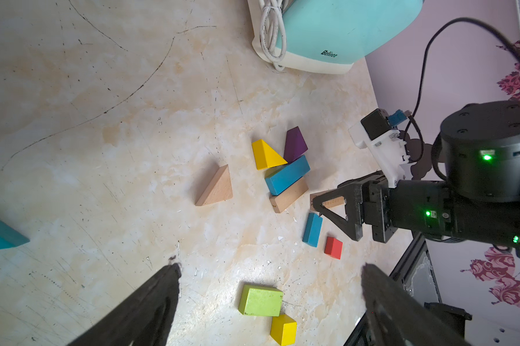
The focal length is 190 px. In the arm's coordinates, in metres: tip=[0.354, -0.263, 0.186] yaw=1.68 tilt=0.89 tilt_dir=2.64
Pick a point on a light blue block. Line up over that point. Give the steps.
Light blue block: at (281, 179)
Spot straight below the gripper: (184, 239)
Error right in the picture ≈ 0.136 m
Error up in the picture ≈ 0.078 m
Picture right, in the arm's axes = (cos(yaw), sin(yaw)) = (cos(1.68), sin(1.68)) = (-0.109, 0.994)
Picture up, in the arm's axes = (-sin(yaw), cos(yaw)) = (-0.994, -0.109)
Move = error right × picture right + error up × picture up = 0.136 × (-0.109, 0.994) + 0.078 × (-0.994, -0.109) = (-0.092, 0.127) m
Goal = tip + move = (0.354, -0.263) + (-0.092, 0.127) = (0.262, -0.136) m
Distance to move = √((-0.092)² + 0.127²) = 0.157 m
Lined up before the move (within 0.02 m)? 0.157 ≥ 0.02, so no
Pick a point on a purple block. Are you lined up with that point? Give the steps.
Purple block: at (296, 146)
Spot straight below the gripper: (184, 239)
Error right in the picture ≈ 0.161 m
Error up in the picture ≈ 0.129 m
Picture right, in the arm's axes = (cos(yaw), sin(yaw)) = (cos(1.68), sin(1.68)) = (-0.109, 0.994)
Picture up, in the arm's axes = (-sin(yaw), cos(yaw)) = (-0.994, -0.109)
Move = error right × picture right + error up × picture up = 0.161 × (-0.109, 0.994) + 0.129 × (-0.994, -0.109) = (-0.146, 0.146) m
Goal = tip + move = (0.354, -0.263) + (-0.146, 0.146) = (0.208, -0.117) m
Distance to move = √((-0.146)² + 0.146²) = 0.206 m
Lined up (within 0.02 m)? 0.206 ≥ 0.02, so no
